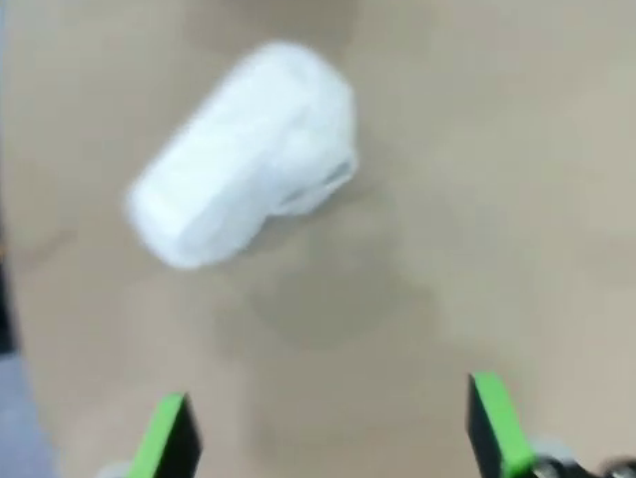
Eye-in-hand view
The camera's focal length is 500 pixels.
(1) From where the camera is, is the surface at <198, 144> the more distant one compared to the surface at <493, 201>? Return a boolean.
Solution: false
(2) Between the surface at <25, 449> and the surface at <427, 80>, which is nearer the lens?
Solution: surface at <427, 80>
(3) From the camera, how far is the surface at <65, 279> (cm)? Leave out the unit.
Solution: 39.0
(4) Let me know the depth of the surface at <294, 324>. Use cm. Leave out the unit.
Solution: 37.0
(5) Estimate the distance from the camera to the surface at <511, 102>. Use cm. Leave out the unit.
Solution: 35.0
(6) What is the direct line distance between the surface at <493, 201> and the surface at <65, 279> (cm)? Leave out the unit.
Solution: 35.4
